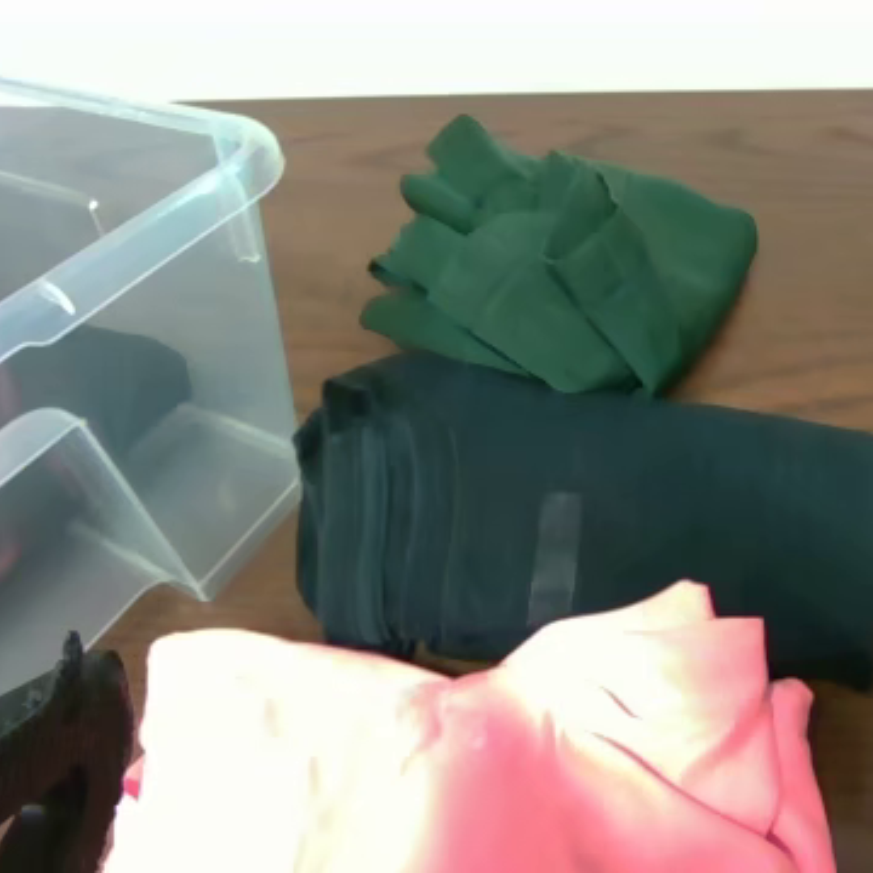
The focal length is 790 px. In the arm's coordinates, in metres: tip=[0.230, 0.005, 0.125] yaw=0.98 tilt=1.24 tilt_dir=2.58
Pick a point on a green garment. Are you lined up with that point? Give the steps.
Green garment: pixel (563, 243)
Going straight down, the gripper lands: below the image
Gap right in the image ≈ 0.011 m
Gap up in the image ≈ 0.224 m
Image right, in the arm's axes = (cos(yaw), sin(yaw)) = (cos(0.98), sin(0.98)) = (0.557, 0.830)
Image up, in the arm's axes = (-sin(yaw), cos(yaw)) = (-0.830, 0.557)
Move = gap right * image right + gap up * image up = 0.011 * (0.557, 0.830) + 0.224 * (-0.830, 0.557) = (-0.180, 0.134) m
Target = tip + move = (0.230, 0.005) + (-0.180, 0.134) = (0.050, 0.139) m
Length of the move = sqrt((-0.180)^2 + 0.134^2) = 0.224 m
Lined up (within 0.02 m)? 0.224 >= 0.02, so no
